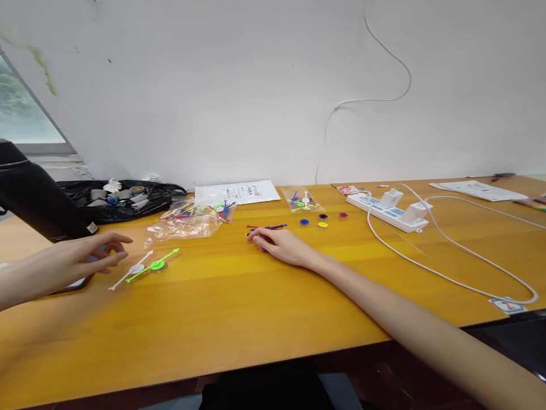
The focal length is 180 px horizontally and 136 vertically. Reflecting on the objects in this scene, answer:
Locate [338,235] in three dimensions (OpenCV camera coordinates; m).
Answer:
(0.158, 0.098, 0.441)

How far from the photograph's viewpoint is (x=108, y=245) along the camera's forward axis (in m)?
0.309

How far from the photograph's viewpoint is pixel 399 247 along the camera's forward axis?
0.406 m

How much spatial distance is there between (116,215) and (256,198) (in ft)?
1.277

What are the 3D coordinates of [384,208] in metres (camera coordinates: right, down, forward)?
(0.322, 0.014, 0.526)

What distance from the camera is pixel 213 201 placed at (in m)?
0.575

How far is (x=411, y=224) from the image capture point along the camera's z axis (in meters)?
0.457

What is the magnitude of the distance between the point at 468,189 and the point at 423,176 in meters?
0.165

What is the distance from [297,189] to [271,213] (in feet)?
0.573

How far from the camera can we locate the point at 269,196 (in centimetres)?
61.5

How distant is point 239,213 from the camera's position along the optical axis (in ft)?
1.705

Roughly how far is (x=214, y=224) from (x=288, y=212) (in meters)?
0.209

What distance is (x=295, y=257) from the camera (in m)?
0.320

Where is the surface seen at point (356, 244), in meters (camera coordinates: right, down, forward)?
(0.189, 0.118, 0.413)

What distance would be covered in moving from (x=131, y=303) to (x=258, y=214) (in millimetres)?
341

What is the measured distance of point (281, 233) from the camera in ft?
1.170

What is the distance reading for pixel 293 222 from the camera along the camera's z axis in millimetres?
488

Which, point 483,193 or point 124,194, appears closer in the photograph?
point 124,194

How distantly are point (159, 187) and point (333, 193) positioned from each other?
0.596m
